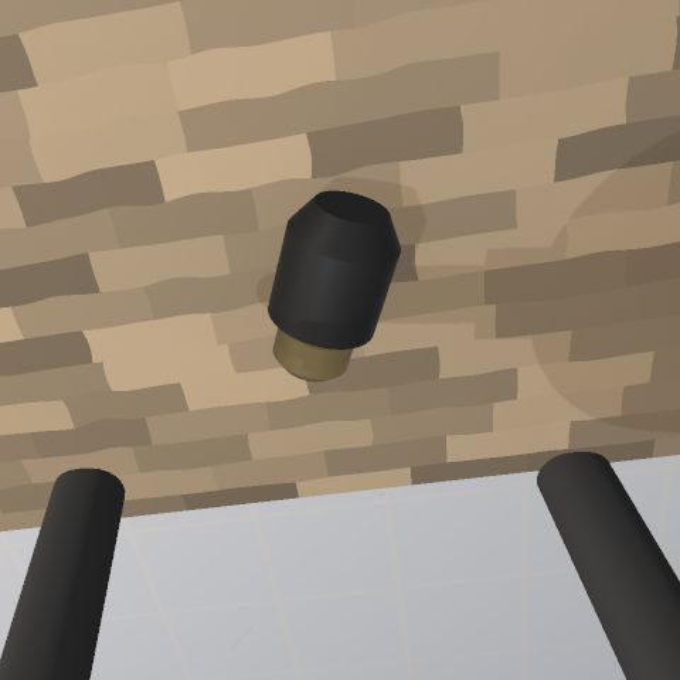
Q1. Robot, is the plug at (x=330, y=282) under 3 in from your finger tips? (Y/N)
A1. Y

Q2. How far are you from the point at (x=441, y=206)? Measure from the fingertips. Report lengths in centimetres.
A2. 7.8 cm

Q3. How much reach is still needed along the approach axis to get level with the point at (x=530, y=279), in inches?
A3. 2.6 in

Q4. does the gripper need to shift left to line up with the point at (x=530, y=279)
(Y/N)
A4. N

